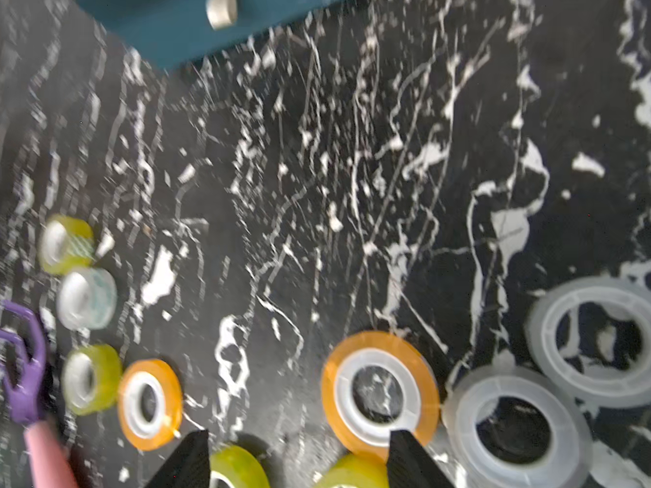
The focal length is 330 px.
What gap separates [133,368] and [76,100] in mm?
264

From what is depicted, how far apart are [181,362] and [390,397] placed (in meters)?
0.14

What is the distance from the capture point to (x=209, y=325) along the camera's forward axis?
0.20m

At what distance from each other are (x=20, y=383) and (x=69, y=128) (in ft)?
0.76

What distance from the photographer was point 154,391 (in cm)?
21.4

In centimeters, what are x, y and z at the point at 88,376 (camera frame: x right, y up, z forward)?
(-18.1, -9.4, 23.1)

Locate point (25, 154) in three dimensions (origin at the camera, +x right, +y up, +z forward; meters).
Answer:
(-0.338, 0.094, 0.345)

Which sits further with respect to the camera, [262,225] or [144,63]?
[144,63]

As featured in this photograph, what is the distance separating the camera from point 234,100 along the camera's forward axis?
22.6cm

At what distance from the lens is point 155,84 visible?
26.6cm

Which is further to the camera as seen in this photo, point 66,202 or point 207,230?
point 66,202

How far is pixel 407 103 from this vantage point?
0.18 metres

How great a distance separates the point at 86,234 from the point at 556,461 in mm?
337

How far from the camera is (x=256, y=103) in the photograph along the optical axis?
21.8 cm

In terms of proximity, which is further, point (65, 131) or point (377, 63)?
point (65, 131)

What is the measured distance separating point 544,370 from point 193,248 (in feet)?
0.66

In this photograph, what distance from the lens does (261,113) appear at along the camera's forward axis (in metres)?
0.21

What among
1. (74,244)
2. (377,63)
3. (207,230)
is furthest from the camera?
(74,244)

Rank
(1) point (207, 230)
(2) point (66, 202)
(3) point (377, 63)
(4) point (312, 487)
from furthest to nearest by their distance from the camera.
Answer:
(2) point (66, 202)
(1) point (207, 230)
(3) point (377, 63)
(4) point (312, 487)

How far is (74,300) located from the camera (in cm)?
24.7

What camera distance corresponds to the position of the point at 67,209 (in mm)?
295

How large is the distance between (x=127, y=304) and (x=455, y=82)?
25.6 centimetres

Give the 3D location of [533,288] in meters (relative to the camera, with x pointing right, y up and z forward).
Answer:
(0.085, -0.017, 0.141)
